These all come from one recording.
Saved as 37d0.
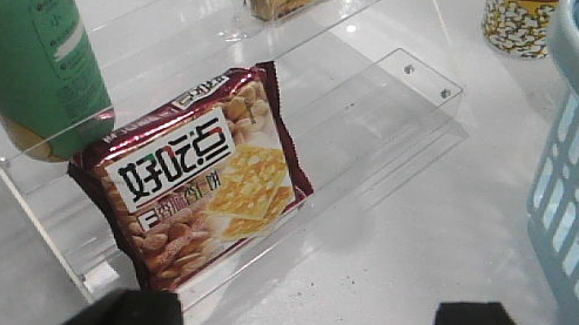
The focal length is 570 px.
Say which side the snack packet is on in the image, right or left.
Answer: left
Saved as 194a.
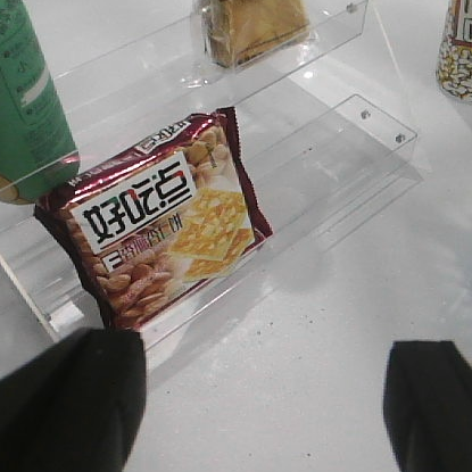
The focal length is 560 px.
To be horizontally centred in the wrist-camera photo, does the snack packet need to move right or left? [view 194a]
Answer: right
